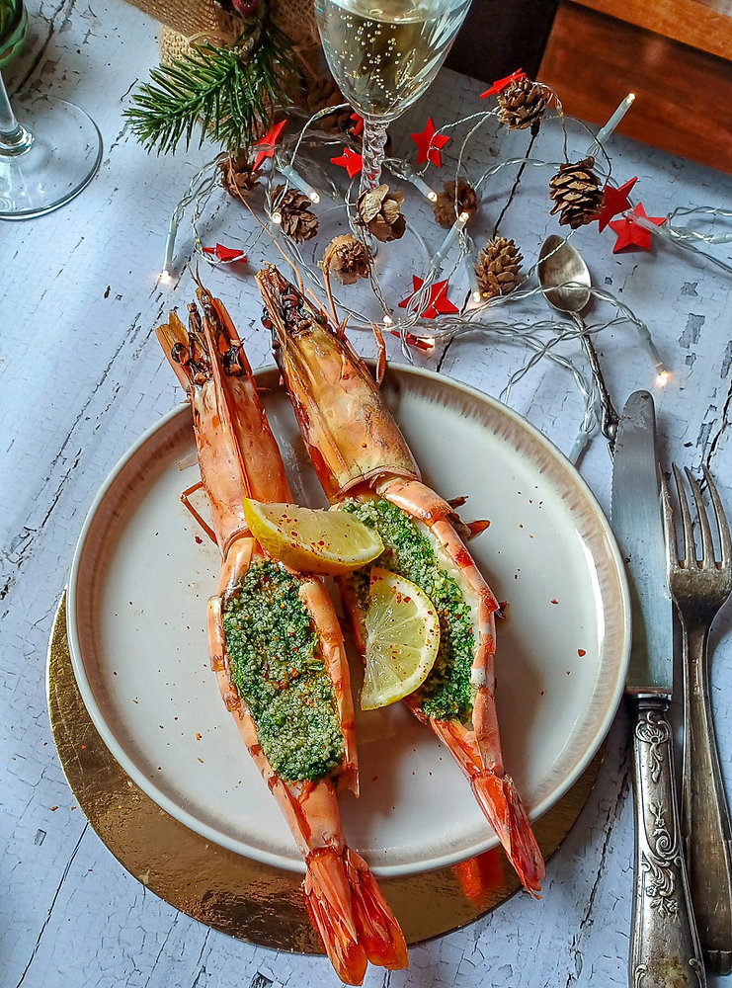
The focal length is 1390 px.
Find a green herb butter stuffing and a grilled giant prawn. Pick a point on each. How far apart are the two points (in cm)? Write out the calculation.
Green herb butter stuffing: at (444, 598), depth ~ 52.0 cm
Grilled giant prawn: at (281, 674), depth ~ 50.8 cm
Offset in the image plane ~ 6.6 cm
Depth offset = 52.0 - 50.8 = 1.2 cm
Total distance = sqrt(offset in the image plane**2 + depth offset**2) = sqrt(6.6**2 + 1.2**2) = 6.7 cm
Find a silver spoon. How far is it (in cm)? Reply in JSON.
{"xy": [575, 302], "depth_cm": 62.5}
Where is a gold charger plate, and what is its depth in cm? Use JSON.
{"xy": [240, 877], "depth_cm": 51.0}
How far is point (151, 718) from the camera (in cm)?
52.5
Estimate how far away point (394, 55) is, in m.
0.534
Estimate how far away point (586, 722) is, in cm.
52.7
